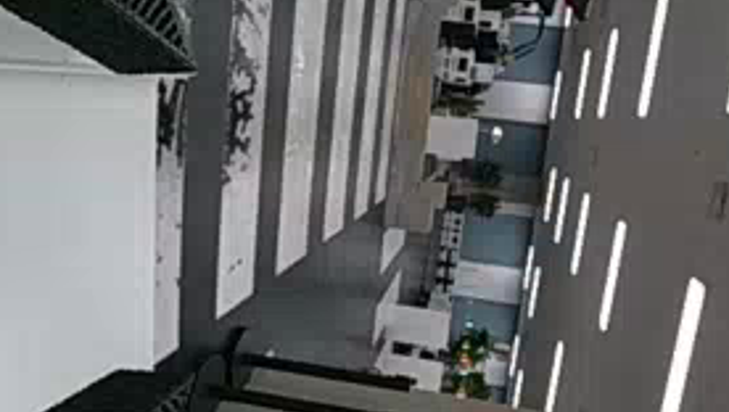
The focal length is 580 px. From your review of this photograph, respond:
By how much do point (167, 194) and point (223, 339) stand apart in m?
0.938

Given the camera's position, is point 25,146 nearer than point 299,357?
Yes

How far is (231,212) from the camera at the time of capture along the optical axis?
104.62 inches

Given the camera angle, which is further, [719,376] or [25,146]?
[719,376]

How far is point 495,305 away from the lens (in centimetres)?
1444.3

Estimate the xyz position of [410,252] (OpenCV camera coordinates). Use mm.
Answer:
(806, 798, 9820)

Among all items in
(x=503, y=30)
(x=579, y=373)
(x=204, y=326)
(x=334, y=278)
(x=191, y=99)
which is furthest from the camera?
(x=503, y=30)

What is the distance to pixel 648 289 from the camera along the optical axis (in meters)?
4.937

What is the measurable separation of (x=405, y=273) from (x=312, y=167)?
6.118 m

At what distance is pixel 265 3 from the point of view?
272.0cm

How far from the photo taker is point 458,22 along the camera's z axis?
8853 millimetres

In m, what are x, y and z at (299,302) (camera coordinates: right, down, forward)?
(-0.430, 0.653, 3.886)

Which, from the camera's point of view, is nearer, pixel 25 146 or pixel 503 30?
pixel 25 146

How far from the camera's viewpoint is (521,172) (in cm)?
1410.7

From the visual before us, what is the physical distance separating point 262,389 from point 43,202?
2855 mm

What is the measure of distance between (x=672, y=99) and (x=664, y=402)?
8.876ft

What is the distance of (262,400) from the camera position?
248.0 centimetres

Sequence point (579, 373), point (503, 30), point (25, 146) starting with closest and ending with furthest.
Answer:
point (25, 146) → point (579, 373) → point (503, 30)

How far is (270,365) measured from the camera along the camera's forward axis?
9.483 ft

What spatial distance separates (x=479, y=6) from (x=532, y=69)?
5.441 meters

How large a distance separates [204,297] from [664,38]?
17.248 ft

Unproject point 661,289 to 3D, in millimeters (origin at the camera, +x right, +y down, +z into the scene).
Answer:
(2491, 698, 4625)

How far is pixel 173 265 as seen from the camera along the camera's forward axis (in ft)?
7.249
